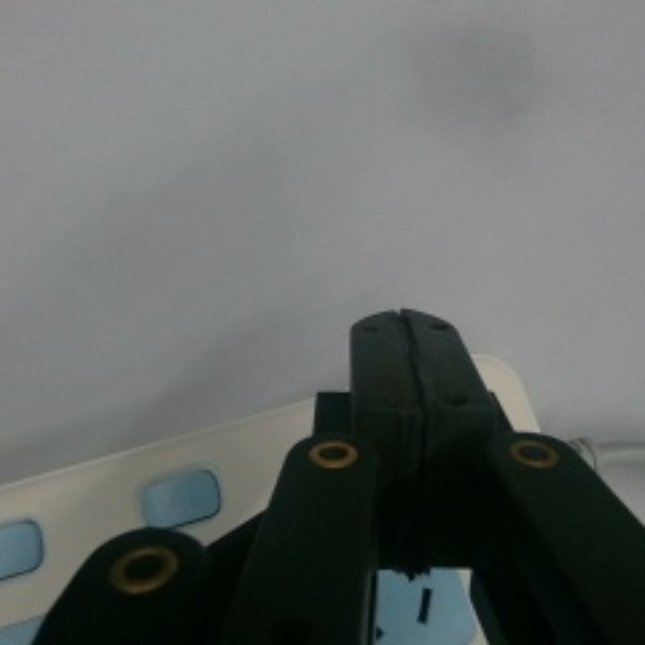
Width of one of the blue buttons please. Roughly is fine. 1 cm
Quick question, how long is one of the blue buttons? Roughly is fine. 2 cm
